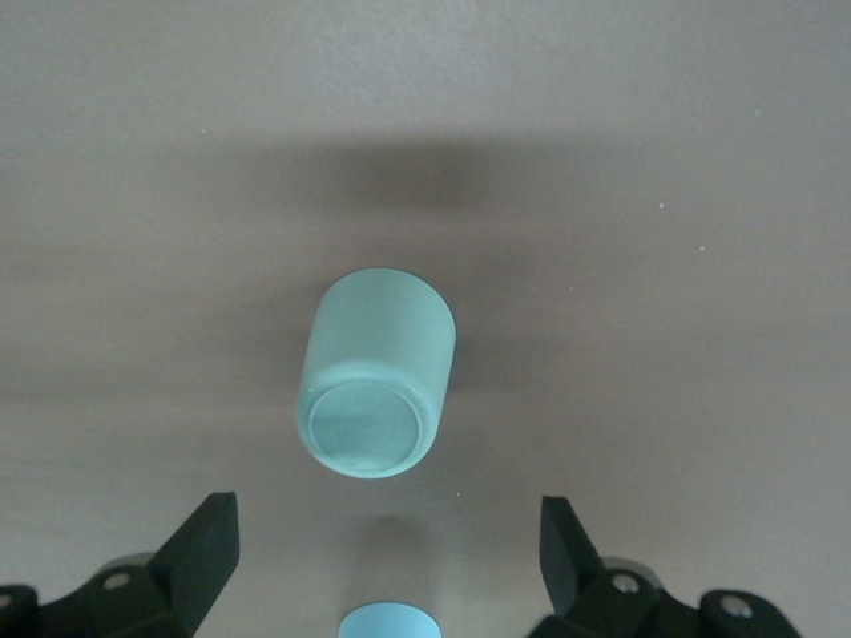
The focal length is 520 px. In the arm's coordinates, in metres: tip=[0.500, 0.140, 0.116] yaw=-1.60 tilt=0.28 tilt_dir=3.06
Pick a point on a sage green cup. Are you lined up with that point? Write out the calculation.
Sage green cup: at (375, 388)
Going straight down, the gripper lands at: (401, 432)
Offset right in the image ≈ -0.010 m
Offset up in the image ≈ 0.021 m
Image right, in the arm's axes = (cos(yaw), sin(yaw)) = (cos(-1.60), sin(-1.60)) = (-0.029, -1.000)
Image up, in the arm's axes = (-sin(yaw), cos(yaw)) = (1.000, -0.029)
Move = offset right × image right + offset up × image up = -0.010 × (-0.029, -1.000) + 0.021 × (1.000, -0.029) = (0.021, 0.009) m
Target = tip + move = (0.500, 0.140) + (0.021, 0.009) = (0.521, 0.149) m
Length of the move = √(0.021² + 0.009²) = 0.023 m
Lined up (within 0.02 m)? 0.023 ≥ 0.02, so no
